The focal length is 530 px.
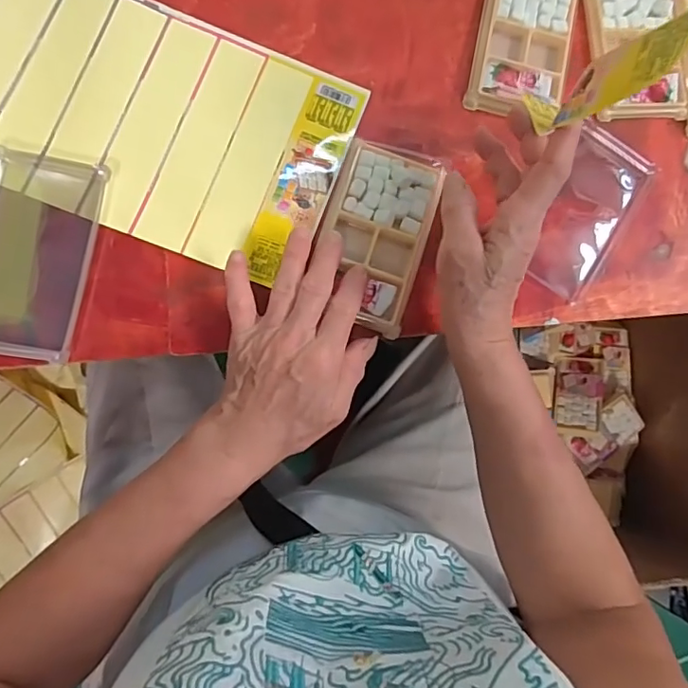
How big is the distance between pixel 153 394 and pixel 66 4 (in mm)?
358

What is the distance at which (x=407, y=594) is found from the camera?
0.34 m

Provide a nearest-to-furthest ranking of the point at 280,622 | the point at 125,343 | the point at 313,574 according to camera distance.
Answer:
the point at 280,622 → the point at 313,574 → the point at 125,343

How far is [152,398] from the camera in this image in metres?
0.56

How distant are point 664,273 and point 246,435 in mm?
353

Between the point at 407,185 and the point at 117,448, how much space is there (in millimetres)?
374

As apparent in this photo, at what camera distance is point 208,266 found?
0.39 metres

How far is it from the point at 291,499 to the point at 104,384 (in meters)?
0.26

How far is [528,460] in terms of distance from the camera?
0.34 meters

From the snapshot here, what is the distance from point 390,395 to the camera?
1.931 feet

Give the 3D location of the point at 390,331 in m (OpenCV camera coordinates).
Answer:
(0.036, -0.012, 0.395)

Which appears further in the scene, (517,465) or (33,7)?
(33,7)

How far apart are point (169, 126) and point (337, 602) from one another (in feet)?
1.12

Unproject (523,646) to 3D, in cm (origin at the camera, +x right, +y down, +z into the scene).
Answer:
(8.7, 14.3, 26.7)

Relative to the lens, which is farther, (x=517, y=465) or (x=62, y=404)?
(x=62, y=404)

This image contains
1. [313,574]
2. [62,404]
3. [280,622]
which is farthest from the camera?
[62,404]

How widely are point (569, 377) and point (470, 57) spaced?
599mm

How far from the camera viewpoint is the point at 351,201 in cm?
39.0

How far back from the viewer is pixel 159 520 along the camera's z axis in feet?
1.11

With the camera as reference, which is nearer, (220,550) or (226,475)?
(226,475)

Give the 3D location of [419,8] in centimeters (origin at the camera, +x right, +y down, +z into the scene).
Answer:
(6.3, -27.9, 41.0)

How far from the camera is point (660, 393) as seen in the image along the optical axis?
2.694ft

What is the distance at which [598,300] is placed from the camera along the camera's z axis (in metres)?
0.42
